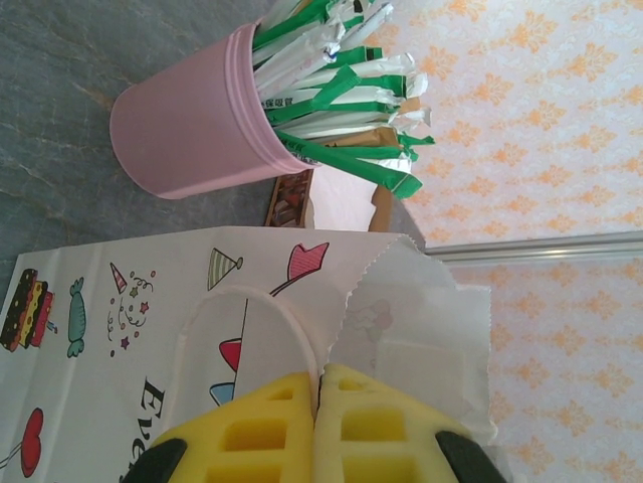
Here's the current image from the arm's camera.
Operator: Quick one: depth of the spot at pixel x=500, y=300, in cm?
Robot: 86
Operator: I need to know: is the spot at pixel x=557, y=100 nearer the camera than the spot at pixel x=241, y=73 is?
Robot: No
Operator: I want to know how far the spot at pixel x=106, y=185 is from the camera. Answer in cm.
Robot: 32
